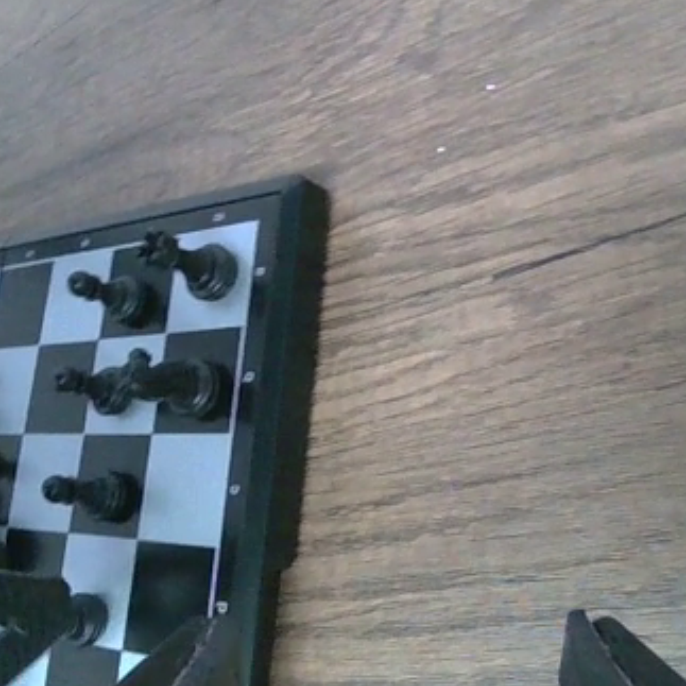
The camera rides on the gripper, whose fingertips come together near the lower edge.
Sideways move to line up with the black pawn seen at column 209, row 268, please.
Answer:
left by 0.056 metres
From fingertips to the small checkered board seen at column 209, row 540, what's the distance?
Answer:
0.145 metres
Would the black pawn seen at column 209, row 268 remain out ahead of the end effector after it moves 0.2 metres forward? True or false?
Answer:
false
